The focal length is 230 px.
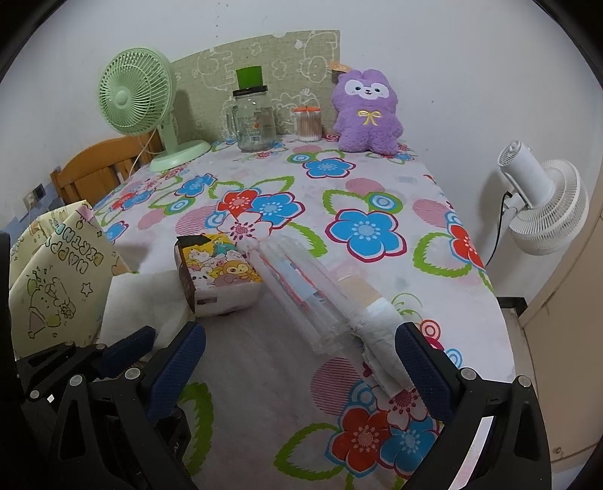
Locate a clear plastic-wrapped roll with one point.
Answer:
[320,301]

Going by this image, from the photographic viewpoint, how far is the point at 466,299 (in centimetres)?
15.4

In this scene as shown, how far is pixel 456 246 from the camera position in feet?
0.657

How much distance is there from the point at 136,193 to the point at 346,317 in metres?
0.464

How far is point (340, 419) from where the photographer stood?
0.351 ft

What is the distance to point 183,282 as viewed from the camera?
0.153 meters

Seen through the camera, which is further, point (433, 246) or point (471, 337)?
point (433, 246)

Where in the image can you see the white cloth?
(139, 301)

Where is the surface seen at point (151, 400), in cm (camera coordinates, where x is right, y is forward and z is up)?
(-5.0, 5.6, -4.8)

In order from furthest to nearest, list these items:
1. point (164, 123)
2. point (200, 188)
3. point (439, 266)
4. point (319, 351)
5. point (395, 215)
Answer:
point (164, 123) → point (200, 188) → point (395, 215) → point (439, 266) → point (319, 351)

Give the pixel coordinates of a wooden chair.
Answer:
[98,169]

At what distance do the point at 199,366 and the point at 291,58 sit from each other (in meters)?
0.605

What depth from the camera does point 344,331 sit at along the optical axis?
0.465 ft

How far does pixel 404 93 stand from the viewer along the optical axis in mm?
406

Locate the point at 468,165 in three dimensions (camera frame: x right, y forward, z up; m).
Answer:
(0.469, 0.481, 0.258)

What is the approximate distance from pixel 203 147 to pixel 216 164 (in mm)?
145

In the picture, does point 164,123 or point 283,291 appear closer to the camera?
point 283,291

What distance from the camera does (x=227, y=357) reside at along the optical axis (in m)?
0.139

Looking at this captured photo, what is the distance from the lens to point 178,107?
19.80 inches

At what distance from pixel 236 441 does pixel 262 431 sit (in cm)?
1.7

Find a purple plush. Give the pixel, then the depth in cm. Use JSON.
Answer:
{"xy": [367, 112], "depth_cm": 36.0}
